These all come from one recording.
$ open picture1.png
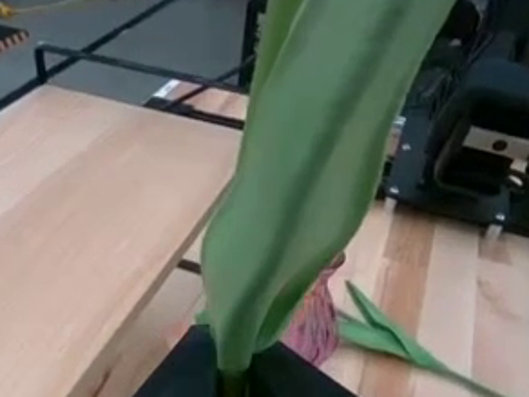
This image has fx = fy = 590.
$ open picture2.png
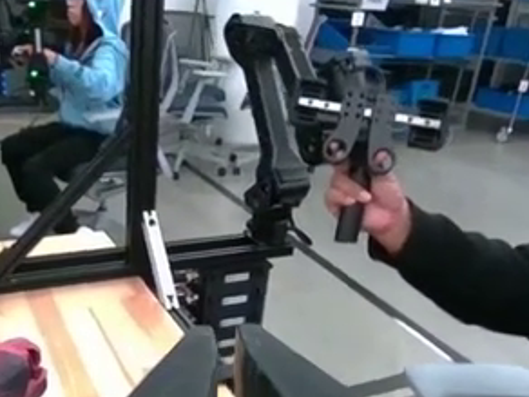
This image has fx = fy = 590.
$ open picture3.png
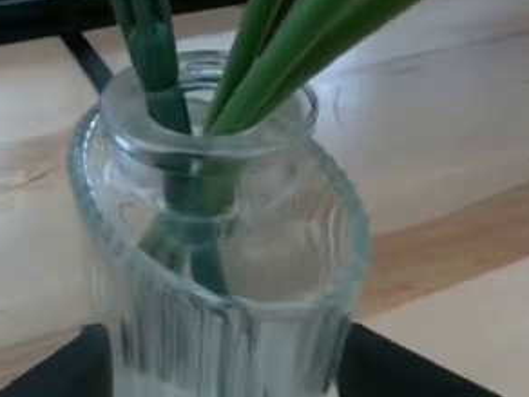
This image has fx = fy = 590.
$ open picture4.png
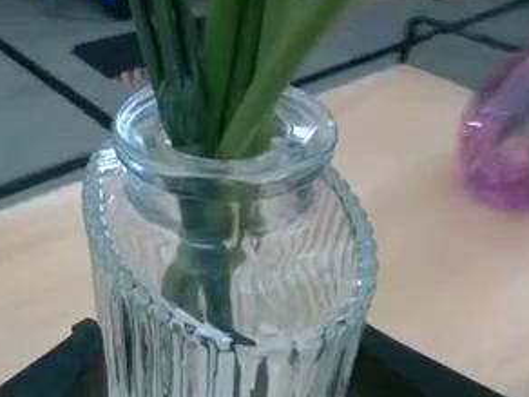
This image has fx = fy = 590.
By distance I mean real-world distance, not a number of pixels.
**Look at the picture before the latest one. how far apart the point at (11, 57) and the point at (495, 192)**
8.9 in

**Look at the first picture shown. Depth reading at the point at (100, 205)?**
Its depth is about 14.0 in.

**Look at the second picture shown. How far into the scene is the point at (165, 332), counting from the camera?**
It's roughly 29.6 in from the lens.

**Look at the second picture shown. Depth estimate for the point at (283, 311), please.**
Close to 101.5 in.

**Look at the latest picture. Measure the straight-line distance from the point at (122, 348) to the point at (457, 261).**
The distance is about 8.2 in.

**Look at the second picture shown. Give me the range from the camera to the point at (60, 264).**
34.0 in.

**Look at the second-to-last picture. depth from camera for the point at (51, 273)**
Looks like 6.8 in.

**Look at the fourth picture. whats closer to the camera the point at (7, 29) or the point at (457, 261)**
That's the point at (457, 261).

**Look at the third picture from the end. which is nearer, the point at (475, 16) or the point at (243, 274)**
The point at (243, 274) is nearer.

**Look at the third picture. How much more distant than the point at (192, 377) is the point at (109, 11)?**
Estimated 8.4 in.

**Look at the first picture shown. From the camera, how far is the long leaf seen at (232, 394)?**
3.5 in or so.

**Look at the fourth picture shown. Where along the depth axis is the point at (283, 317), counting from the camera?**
3.7 in or so.

